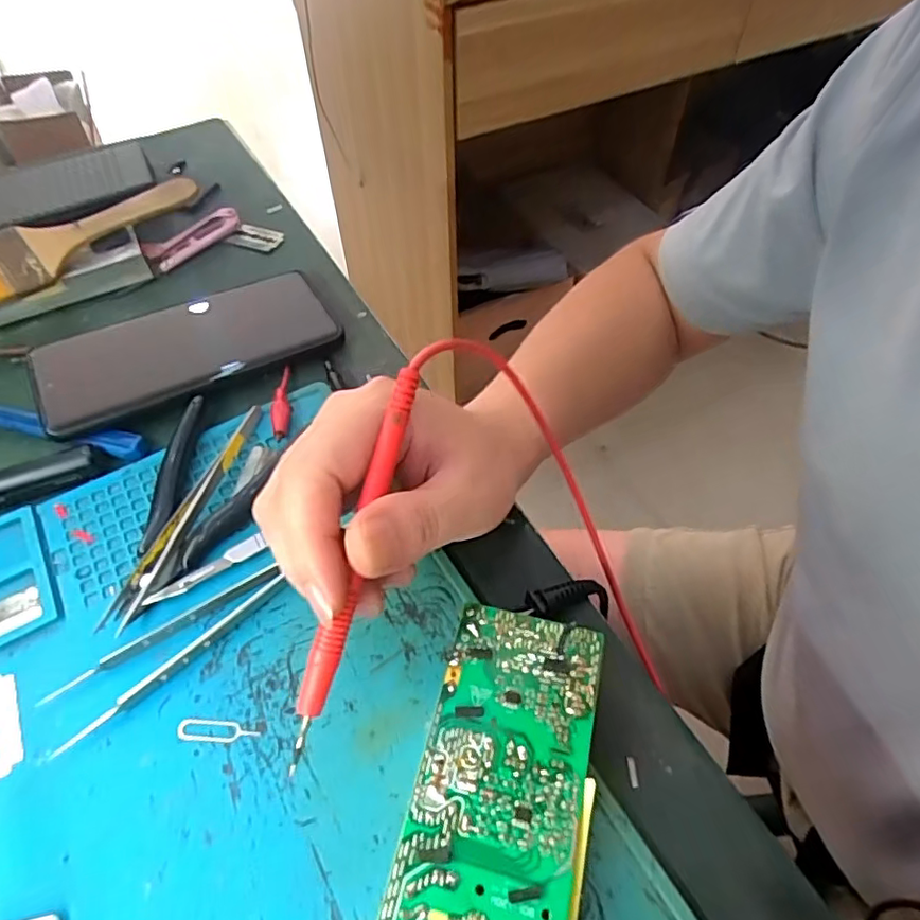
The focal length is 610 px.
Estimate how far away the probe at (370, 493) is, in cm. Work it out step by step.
Edge pixels: (410, 363), (289, 775)
Actual size parallel to the image plane ≈ 13.5 cm
Size in the image = sqrt((410 - 289)^2 + (775 - 363)^2) = 429 px
Distance from the camera = focal length * actual size / size in the image = 610 * 13.5 / 429 = 19.2 cm
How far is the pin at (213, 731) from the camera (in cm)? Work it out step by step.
Edge pixels: (176, 729), (260, 734)
Actual size parallel to the image plane ≈ 3.3 cm
Size in the image = sqrt((260 - 176)^2 + (734 - 729)^2) = 84 px
Distance from the camera = focal length * actual size / size in the image = 610 * 3.3 / 84 = 24.0 cm
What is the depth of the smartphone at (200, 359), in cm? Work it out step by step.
Edge pixels: (35, 401), (325, 309)
Actual size parallel to the image plane ≈ 17.6 cm
Size in the image = sqrt((325 - 35)^2 + (401 - 309)^2) = 304 px
Distance from the camera = focal length * actual size / size in the image = 610 * 17.6 / 304 = 35.3 cm
